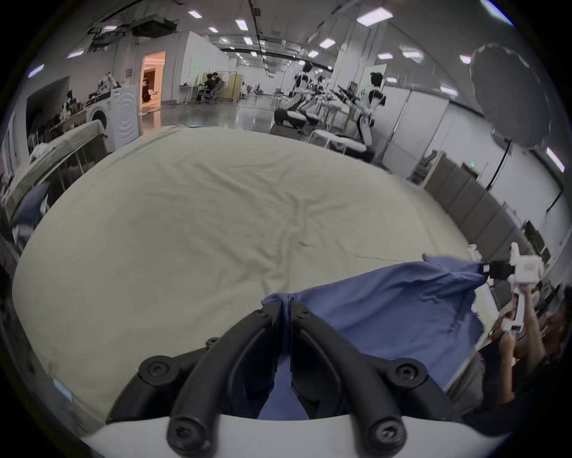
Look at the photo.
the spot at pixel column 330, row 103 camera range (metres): 3.174
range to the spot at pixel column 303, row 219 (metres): 0.368
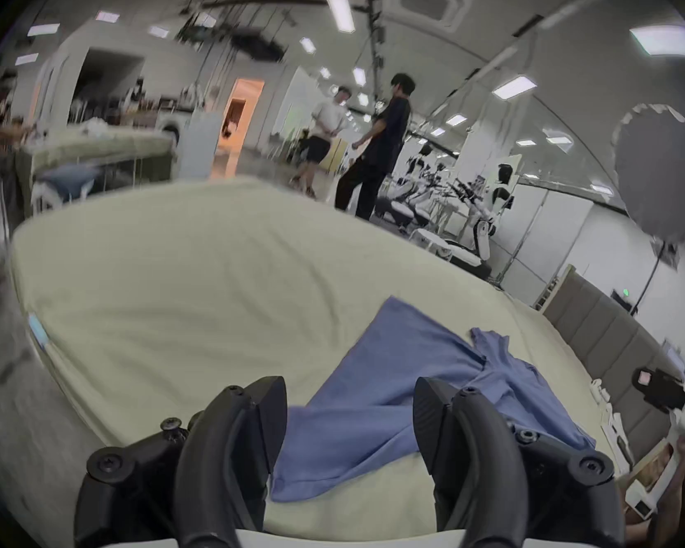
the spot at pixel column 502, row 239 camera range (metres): 3.486
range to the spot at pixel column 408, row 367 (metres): 0.322
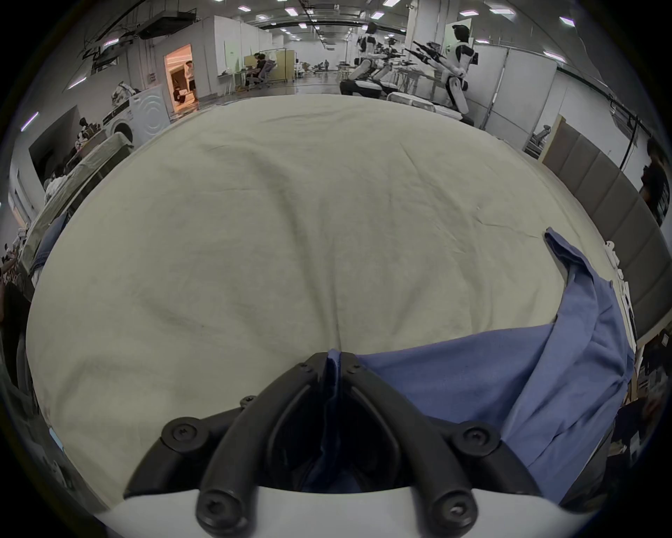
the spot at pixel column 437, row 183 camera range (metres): 0.207
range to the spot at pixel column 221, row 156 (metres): 0.226
